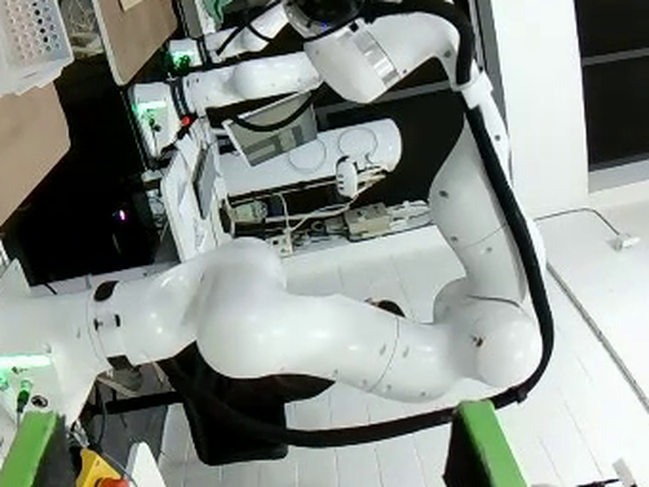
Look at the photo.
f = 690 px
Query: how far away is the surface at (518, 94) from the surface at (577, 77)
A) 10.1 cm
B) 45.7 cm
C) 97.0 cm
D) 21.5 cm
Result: B
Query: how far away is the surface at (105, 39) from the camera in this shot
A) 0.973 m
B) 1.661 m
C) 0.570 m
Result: B
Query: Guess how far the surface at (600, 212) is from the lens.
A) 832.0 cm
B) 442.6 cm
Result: B
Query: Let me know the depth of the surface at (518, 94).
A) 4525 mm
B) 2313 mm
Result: A
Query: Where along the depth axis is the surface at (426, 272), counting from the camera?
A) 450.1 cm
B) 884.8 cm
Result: A
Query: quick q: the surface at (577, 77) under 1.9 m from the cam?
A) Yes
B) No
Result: B
